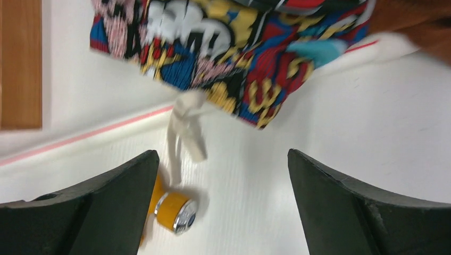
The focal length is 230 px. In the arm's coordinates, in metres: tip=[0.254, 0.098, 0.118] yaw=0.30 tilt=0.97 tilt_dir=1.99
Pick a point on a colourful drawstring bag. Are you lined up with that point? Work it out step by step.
Colourful drawstring bag: pixel (228, 42)
Spot straight below the gripper: (240, 150)
Error right in the image ≈ -0.007 m
Error up in the image ≈ 0.107 m
Image right, in the arm's axes = (cos(yaw), sin(yaw)) = (cos(0.30), sin(0.30)) = (0.955, 0.296)
Image up, in the arm's axes = (-sin(yaw), cos(yaw)) = (-0.296, 0.955)
Move = error right · image right + error up · image up = -0.007 · (0.955, 0.296) + 0.107 · (-0.296, 0.955) = (-0.038, 0.100) m
Target = tip + move = (0.254, 0.098) + (-0.038, 0.100) = (0.216, 0.198) m
Distance to move = √((-0.038)² + 0.100²) = 0.107 m
Lined up (within 0.02 m)? 0.107 ≥ 0.02, so no
